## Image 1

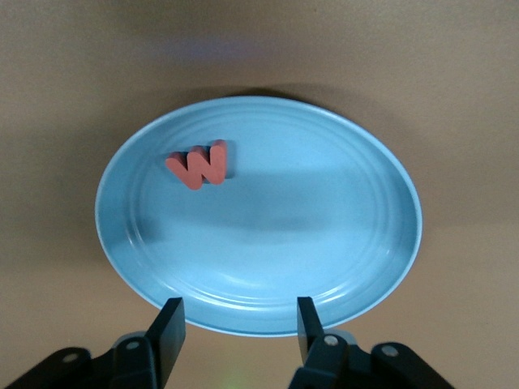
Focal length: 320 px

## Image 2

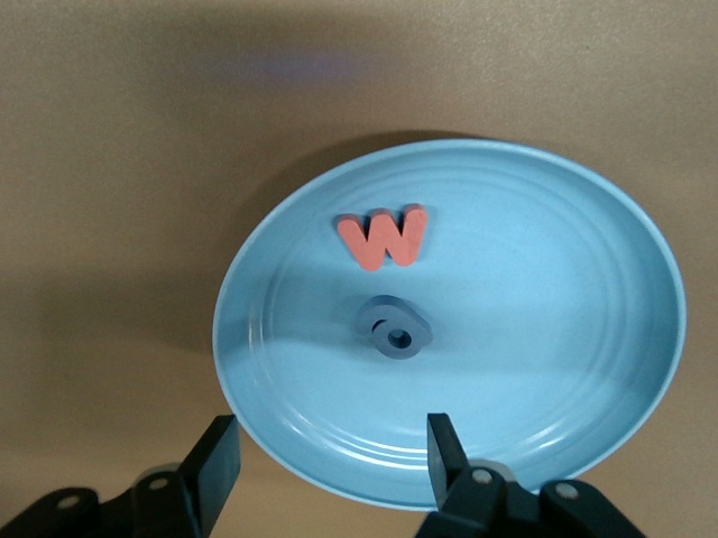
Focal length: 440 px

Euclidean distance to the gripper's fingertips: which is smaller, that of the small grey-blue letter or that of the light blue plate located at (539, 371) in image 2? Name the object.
The small grey-blue letter
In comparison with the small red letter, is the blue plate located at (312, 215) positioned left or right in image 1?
Right
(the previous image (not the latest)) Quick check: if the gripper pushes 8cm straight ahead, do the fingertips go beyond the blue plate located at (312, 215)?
Yes
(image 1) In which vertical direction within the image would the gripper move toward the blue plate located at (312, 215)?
Up
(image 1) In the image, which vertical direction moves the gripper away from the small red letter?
Down
